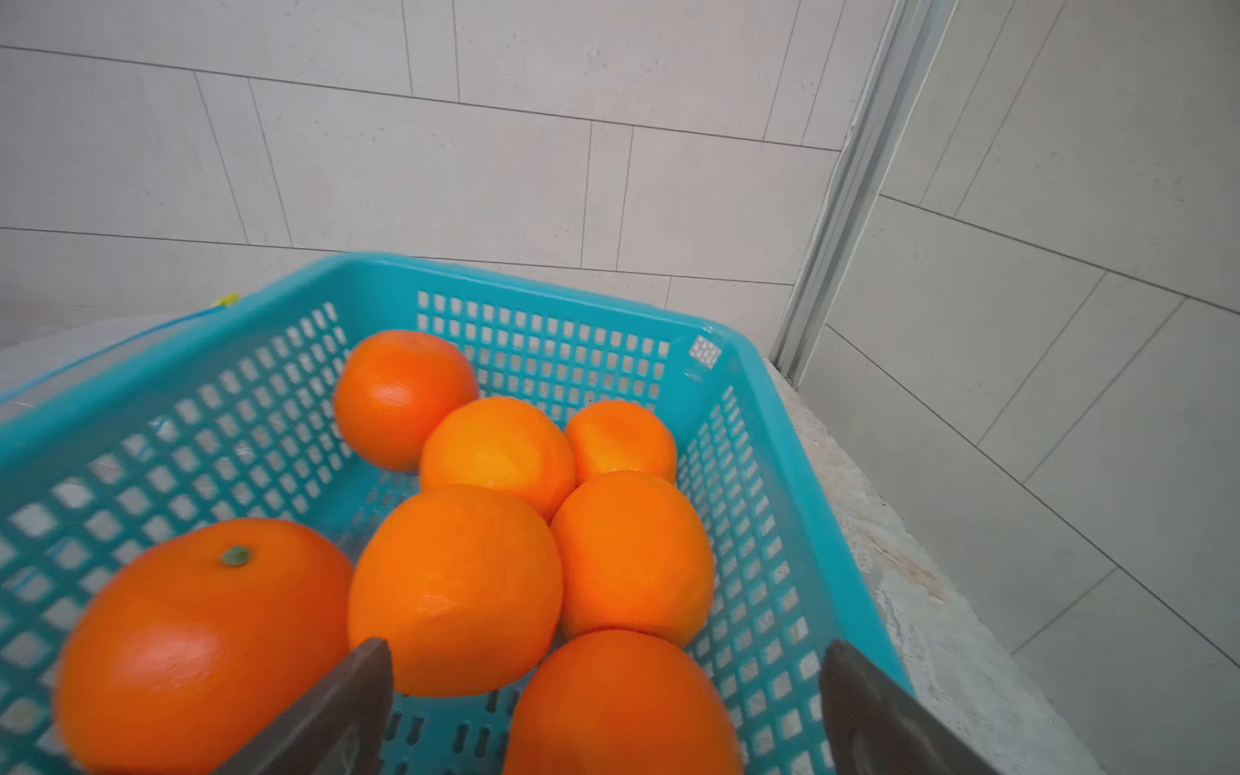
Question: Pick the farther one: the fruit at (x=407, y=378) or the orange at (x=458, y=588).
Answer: The fruit

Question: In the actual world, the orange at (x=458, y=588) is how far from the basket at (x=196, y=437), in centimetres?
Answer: 13.8 cm

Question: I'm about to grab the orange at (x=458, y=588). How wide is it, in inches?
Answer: 2.8 in

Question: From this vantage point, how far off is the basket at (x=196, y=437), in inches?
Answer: 7.1 in

